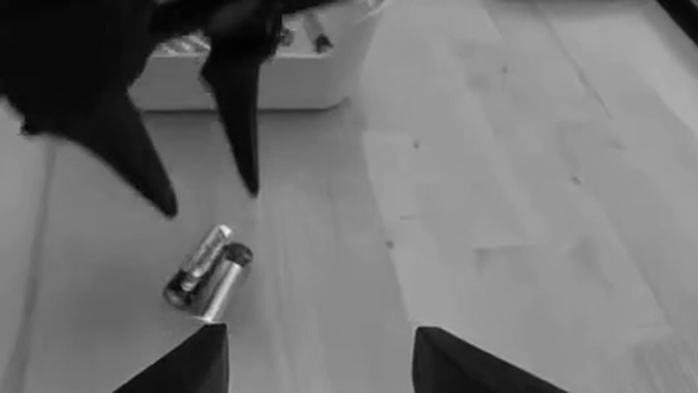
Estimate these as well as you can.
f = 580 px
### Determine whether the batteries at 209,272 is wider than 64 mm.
No.

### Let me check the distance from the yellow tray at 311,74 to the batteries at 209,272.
140 mm.

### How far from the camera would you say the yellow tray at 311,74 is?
348 mm.

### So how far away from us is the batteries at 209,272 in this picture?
297 mm.

